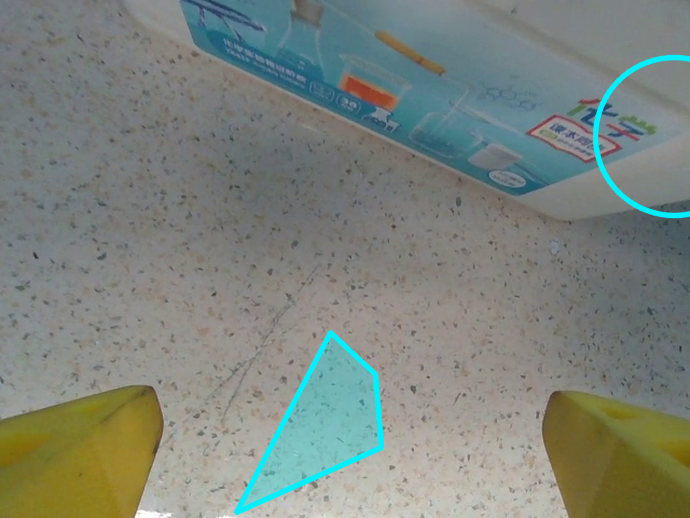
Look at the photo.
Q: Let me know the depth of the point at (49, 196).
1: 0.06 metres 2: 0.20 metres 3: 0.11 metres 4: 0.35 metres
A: 2
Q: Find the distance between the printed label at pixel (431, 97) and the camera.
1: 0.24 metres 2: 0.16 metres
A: 2
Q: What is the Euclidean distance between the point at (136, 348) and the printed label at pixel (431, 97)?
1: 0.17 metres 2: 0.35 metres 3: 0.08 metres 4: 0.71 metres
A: 1
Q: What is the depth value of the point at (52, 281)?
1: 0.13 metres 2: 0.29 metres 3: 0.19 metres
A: 3
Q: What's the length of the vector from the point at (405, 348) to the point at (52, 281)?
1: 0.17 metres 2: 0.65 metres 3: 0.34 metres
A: 1
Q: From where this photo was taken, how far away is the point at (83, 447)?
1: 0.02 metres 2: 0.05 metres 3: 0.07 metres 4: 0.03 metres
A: 3
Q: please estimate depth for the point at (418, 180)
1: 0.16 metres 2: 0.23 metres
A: 2
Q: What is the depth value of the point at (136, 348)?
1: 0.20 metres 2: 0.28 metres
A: 1
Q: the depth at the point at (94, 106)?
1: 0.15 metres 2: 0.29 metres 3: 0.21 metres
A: 3
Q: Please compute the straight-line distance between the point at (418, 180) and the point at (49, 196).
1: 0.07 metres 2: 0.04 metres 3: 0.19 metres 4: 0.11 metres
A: 3
